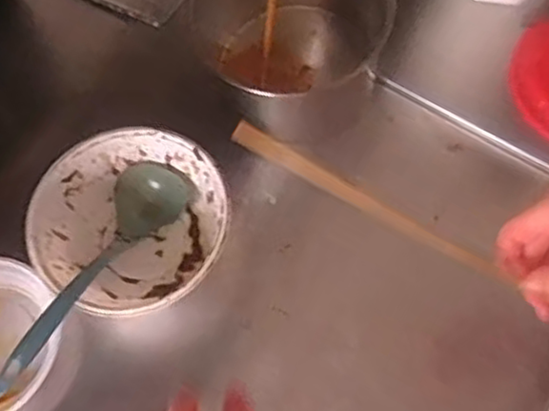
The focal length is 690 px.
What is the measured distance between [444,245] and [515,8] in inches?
15.45

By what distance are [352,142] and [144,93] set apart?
0.21m

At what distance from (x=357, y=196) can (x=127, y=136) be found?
273 millimetres

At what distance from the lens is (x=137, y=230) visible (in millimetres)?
609

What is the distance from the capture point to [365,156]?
0.66 meters

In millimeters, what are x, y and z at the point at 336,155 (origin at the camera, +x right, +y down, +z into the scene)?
(60, -48, 655)

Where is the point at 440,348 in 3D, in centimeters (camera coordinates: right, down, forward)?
(14.1, 12.1, 58.0)

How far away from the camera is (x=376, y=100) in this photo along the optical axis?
0.67 m

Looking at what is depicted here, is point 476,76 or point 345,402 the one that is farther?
point 476,76

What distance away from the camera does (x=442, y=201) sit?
0.65 meters

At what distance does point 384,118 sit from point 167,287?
0.26m

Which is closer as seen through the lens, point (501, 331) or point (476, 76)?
point (501, 331)

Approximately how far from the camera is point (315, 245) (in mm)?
612

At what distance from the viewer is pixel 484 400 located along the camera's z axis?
0.56m

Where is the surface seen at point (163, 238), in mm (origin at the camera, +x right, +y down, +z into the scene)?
(-101, 30, 626)

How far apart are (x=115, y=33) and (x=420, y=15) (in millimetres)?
328

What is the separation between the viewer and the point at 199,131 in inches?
26.35

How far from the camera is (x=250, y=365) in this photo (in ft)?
1.87

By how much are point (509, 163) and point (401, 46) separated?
7.99 inches

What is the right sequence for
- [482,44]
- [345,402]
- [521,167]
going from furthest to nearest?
[482,44] → [521,167] → [345,402]

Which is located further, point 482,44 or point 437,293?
point 482,44

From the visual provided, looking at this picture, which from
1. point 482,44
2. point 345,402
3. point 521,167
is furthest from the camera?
point 482,44

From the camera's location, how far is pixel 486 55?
29.15 inches
